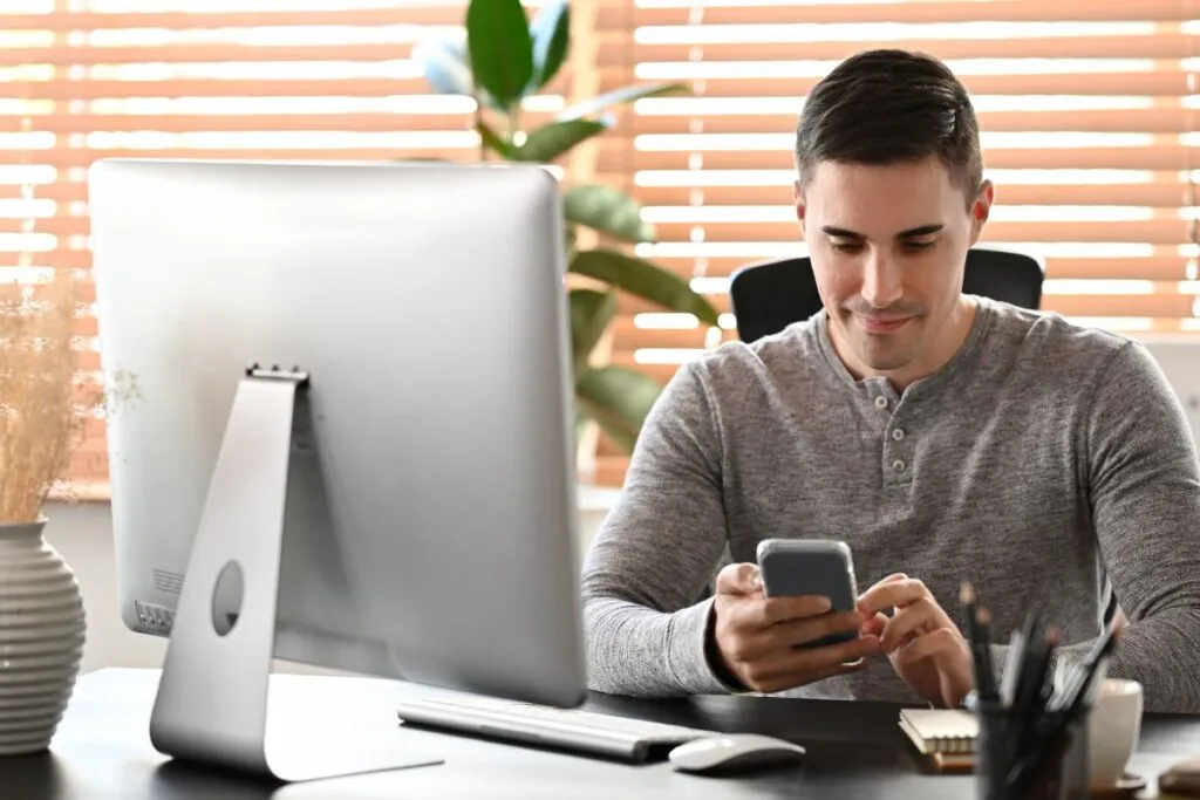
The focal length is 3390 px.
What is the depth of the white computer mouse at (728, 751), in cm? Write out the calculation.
Opposite edges: (668, 761), (801, 746)
True span: about 10.8 cm
Span in pixels = sqrt((801 - 668)^2 + (761 - 746)^2) = 134 px
Distance from the camera = focal length * true span / span in pixels = 3390 * 10.8 / 134 = 273.2 cm
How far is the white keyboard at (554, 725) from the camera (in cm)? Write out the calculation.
Opposite edges: (401, 703), (675, 747)
True span: about 23.2 cm
Span in pixels = sqrt((675 - 401)^2 + (747 - 703)^2) = 278 px
Distance from the camera = focal length * true span / span in pixels = 3390 * 23.2 / 278 = 282.9 cm
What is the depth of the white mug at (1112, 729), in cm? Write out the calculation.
Opposite edges: (1121, 679), (1107, 792)
True span: about 8.8 cm
Span in pixels = sqrt((1121 - 1107)^2 + (792 - 679)^2) = 114 px
Distance from the camera = focal length * true span / span in pixels = 3390 * 8.8 / 114 = 261.7 cm
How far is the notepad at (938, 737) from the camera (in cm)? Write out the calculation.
Opposite edges: (898, 725), (978, 725)
True span: about 6.5 cm
Span in pixels = 978 - 898 = 80 px
Distance from the camera = focal length * true span / span in pixels = 3390 * 6.5 / 80 = 275.4 cm
